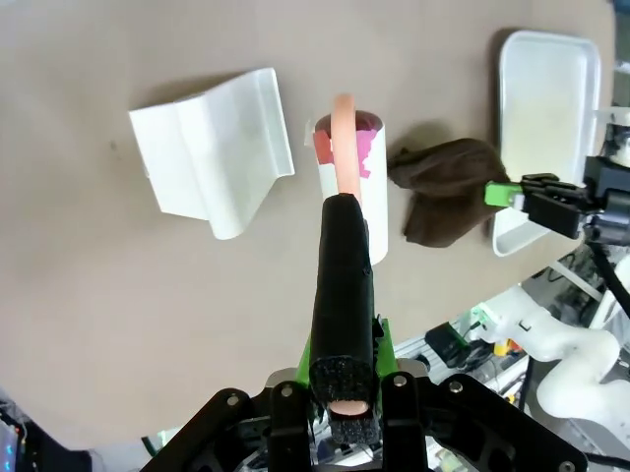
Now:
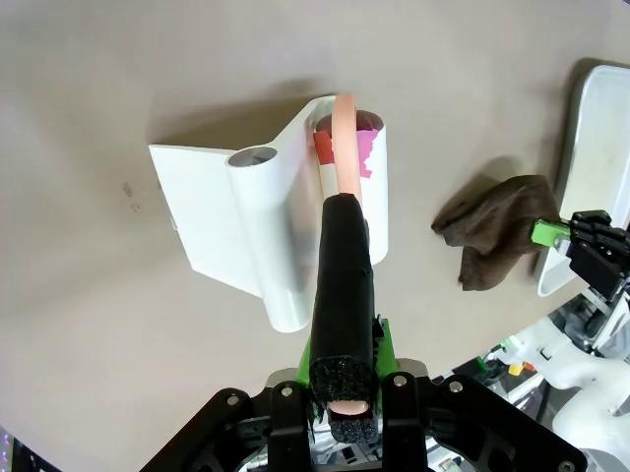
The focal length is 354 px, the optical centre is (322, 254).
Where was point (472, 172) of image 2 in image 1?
[400, 130]
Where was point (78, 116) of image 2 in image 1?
[79, 92]
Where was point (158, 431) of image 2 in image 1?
[140, 383]
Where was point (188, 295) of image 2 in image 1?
[160, 236]
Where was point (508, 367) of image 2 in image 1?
[492, 347]
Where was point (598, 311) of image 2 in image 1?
[591, 300]
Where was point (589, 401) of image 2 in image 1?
[572, 371]
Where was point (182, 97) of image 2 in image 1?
[153, 76]
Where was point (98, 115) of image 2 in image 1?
[94, 91]
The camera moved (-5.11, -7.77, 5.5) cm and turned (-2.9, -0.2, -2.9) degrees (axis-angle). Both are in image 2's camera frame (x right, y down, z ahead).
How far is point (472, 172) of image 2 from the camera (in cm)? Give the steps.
In image 1: (400, 130)
Lens distortion: too large to triangulate
Depth by eye ≈ 32.7 cm
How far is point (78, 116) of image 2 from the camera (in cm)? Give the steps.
In image 1: (79, 92)
Lens distortion: too large to triangulate
Depth by eye ≈ 17.5 cm
